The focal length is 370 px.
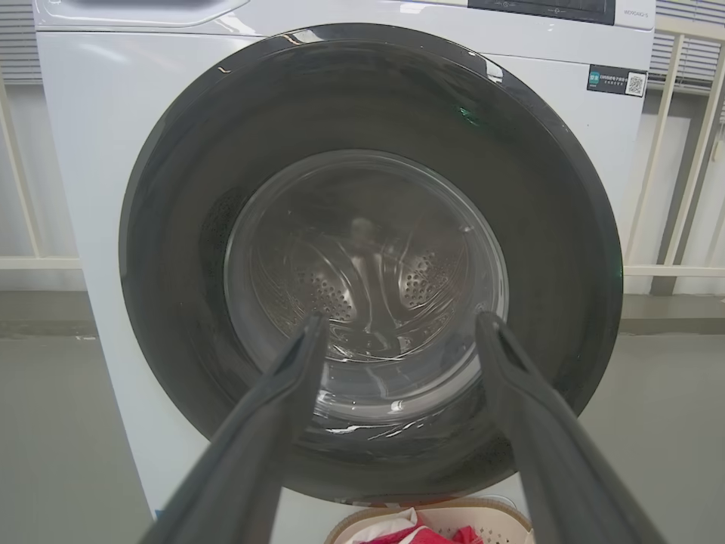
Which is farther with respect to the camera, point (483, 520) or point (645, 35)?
point (483, 520)

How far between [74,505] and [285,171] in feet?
2.261

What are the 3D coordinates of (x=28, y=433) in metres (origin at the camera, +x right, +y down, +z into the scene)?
(-0.681, 0.328, 0.763)

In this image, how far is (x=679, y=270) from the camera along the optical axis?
1296 mm

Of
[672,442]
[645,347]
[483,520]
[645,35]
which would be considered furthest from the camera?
[645,347]

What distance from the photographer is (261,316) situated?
17.41 inches

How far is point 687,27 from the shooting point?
41.97 inches

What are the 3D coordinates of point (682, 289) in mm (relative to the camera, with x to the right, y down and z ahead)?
(1340, 67, 1366)

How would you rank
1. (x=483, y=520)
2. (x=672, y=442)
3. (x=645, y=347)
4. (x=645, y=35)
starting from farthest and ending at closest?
(x=645, y=347) → (x=672, y=442) → (x=483, y=520) → (x=645, y=35)

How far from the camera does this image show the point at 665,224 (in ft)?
4.289

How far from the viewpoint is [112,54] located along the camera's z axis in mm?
382

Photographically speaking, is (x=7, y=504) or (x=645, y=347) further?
(x=645, y=347)

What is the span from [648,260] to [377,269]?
143.9 centimetres

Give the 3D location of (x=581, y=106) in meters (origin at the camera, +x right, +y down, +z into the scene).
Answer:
(0.237, -0.181, 0.375)

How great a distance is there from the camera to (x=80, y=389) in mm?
897

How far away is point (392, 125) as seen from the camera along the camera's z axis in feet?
1.143

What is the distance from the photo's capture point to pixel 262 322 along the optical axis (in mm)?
439

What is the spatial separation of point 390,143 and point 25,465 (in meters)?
0.876

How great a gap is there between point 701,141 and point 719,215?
30.5 cm

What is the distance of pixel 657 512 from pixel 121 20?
1121 mm

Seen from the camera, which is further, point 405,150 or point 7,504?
point 7,504

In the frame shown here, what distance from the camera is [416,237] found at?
17.18 inches

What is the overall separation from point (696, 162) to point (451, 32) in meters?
1.450
